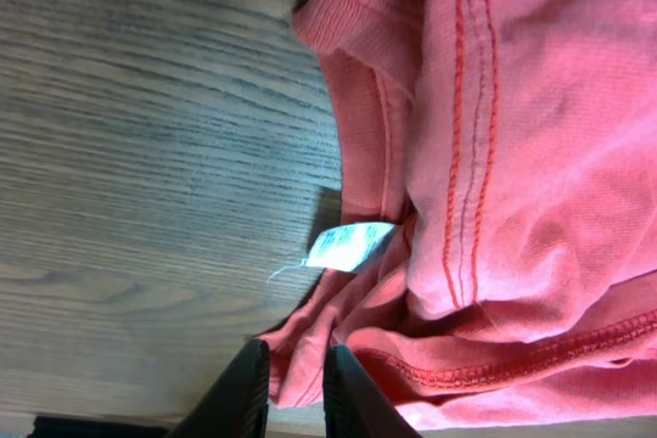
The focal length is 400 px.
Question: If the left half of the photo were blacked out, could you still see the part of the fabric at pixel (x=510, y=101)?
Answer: yes

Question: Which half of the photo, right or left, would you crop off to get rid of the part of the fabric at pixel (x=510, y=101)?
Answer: right

